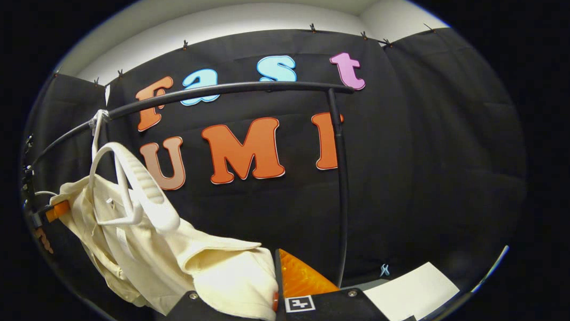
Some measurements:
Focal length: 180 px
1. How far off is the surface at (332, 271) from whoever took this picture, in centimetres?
99cm
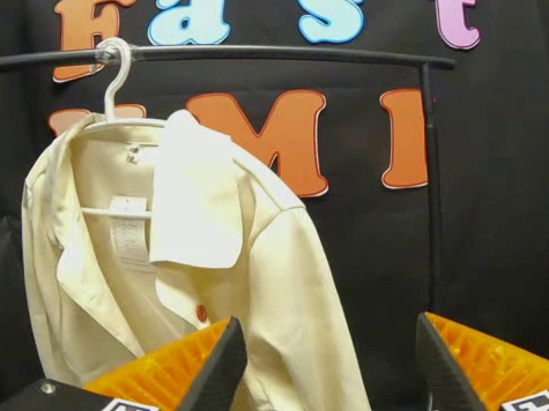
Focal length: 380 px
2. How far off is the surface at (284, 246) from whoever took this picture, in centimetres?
28cm
